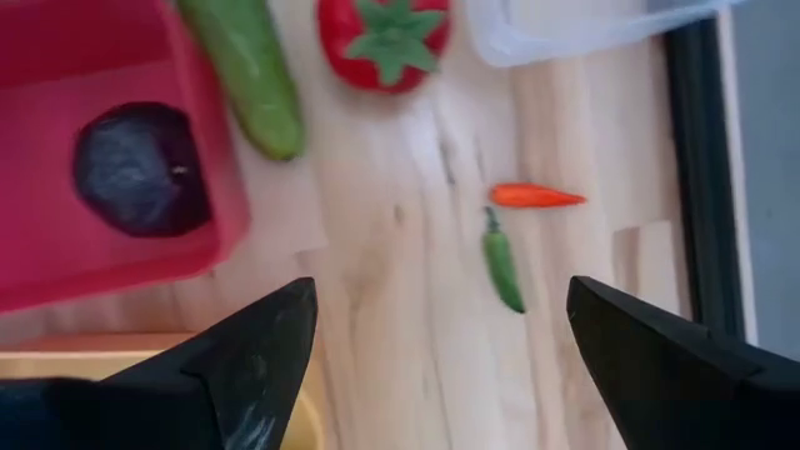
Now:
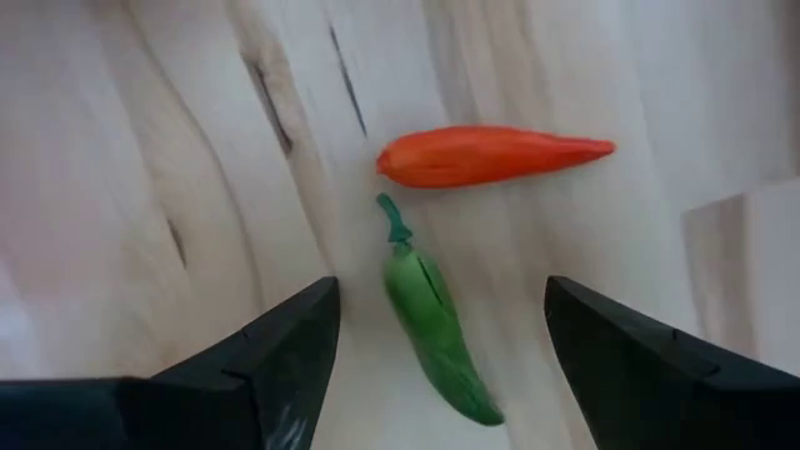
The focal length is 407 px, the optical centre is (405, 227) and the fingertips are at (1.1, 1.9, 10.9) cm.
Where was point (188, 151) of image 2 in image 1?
[409, 179]
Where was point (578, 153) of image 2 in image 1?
[569, 200]
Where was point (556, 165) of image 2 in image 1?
[560, 204]
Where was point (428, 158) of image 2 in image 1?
[508, 194]
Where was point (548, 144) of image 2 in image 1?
[558, 195]
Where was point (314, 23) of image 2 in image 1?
[469, 135]
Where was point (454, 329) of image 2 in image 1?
[511, 266]
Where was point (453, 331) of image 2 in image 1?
[511, 267]
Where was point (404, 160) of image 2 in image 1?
[498, 194]
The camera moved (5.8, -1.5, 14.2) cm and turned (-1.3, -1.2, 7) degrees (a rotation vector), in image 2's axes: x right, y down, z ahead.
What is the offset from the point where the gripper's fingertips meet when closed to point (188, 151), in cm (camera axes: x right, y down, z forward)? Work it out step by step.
Same point in image 1: (409, 179)
Lens distortion: small
Corrected for the turn = (409, 179) rotated by (1.3, 1.2, -7) degrees = (411, 169)
Parallax in x = 411 - 188 = 223 px
Pixels from centre = 411 - 405 = 6 px
Depth = (focal length * move right - pixels from centre * move ahead) / parallax = (407 * 5.8 - 6 * 14.2) / 223 = (2360.6 - 85.2) / 223 = 2275.4 / 223 = 10.2 cm
Right of the camera = (x - centre x) * depth / focal length = (188 - 405) * 10.2 / 407 = -5.4 cm
Down from the camera = (y - centre y) * depth / focal length = (151 - 227) * 10.2 / 407 = -1.9 cm
Offset = (right, down, depth) - fingertips = (-5.4, -1.9, 10.2) - (1.1, 1.9, 10.9) = (-6.5, -3.8, -0.7) cm
Between the fingers? no
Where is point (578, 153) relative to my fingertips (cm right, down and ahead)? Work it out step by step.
Same point in image 1: (569, 200)
Lens distortion: small, but there's too little parallax to triangulate reliably
Depth by eye ~ 10.1 cm
Right of the camera = (x - centre x) * depth / focal length = (578 - 405) * 10.1 / 407 = 4.3 cm
Down from the camera = (y - centre y) * depth / focal length = (153 - 227) * 10.1 / 407 = -1.8 cm
Offset = (right, down, depth) - fingertips = (4.3, -1.8, 10.1) - (1.1, 1.9, 10.9) = (3.2, -3.7, -0.8) cm
Between the fingers? no
